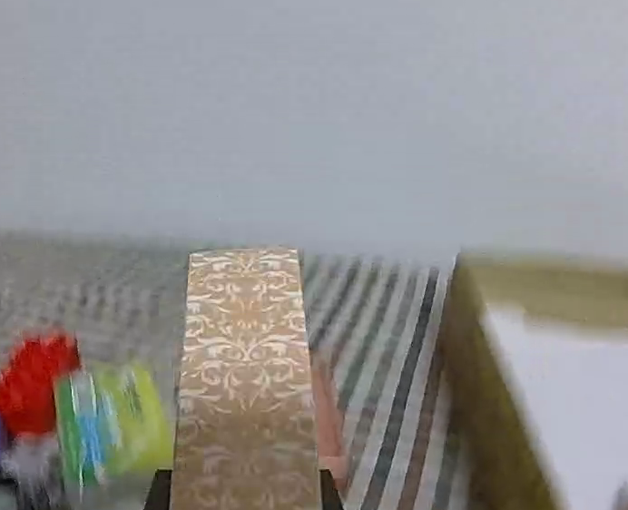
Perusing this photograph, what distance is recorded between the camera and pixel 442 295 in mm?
437

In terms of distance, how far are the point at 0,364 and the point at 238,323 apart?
0.292m

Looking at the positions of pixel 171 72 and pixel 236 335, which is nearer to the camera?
pixel 236 335

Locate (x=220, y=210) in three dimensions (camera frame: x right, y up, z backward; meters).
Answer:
(-0.081, 0.040, -0.480)

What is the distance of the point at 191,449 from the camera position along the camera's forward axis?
92 mm

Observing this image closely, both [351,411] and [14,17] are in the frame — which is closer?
[351,411]

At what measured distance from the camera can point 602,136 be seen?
1.262 feet

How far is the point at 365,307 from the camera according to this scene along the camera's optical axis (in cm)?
41.7

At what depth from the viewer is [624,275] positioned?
1.177 ft

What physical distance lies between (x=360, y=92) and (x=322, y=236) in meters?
0.125

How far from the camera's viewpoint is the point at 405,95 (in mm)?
410

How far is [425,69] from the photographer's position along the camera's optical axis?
39.9 centimetres

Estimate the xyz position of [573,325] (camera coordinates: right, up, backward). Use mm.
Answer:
(186, -43, -366)

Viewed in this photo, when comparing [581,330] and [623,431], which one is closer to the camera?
[623,431]

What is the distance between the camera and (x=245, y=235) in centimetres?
48.4

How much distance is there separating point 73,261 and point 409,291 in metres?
0.299

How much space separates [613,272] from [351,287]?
0.673 feet

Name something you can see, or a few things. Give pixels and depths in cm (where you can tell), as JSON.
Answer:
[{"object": "gold tray", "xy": [522, 444], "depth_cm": 20.4}, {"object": "patterned tan carton", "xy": [246, 407], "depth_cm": 9.9}, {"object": "green packet", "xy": [112, 423]}, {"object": "red brick", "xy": [35, 372]}]
